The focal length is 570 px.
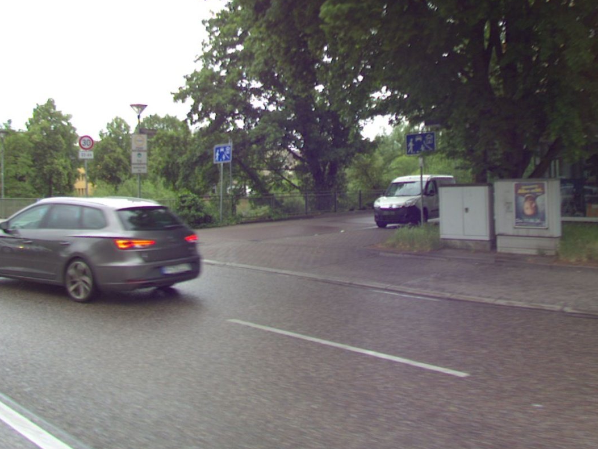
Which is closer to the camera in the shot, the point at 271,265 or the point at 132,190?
the point at 271,265

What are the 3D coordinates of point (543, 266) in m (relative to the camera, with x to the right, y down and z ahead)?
(4.42, 0.73, 10.55)

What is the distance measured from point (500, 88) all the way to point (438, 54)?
4.76ft

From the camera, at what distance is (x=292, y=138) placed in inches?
999

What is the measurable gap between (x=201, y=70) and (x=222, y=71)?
3.53ft

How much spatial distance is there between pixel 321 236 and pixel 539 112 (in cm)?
732

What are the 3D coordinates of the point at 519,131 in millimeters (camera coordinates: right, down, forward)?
(4683, -1933, 12116)

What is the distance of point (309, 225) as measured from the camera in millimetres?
22053

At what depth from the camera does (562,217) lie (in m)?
11.1

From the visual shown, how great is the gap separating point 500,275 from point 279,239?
7879 millimetres

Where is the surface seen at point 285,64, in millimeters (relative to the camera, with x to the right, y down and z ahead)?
(-318, -3649, 13077)

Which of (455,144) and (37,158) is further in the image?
(37,158)

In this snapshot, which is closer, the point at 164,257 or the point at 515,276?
the point at 164,257

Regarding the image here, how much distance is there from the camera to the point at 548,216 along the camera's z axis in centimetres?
1110

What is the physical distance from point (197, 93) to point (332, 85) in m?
9.37

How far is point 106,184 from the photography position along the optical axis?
77.4 m

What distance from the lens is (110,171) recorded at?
7698 centimetres

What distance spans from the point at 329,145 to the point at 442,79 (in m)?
17.2

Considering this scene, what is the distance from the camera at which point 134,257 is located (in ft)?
23.4

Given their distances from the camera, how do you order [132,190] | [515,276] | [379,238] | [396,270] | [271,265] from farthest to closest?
[132,190] > [379,238] > [271,265] > [396,270] > [515,276]

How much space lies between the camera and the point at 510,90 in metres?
12.8

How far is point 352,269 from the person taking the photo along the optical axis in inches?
435

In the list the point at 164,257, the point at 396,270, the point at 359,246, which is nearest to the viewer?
the point at 164,257
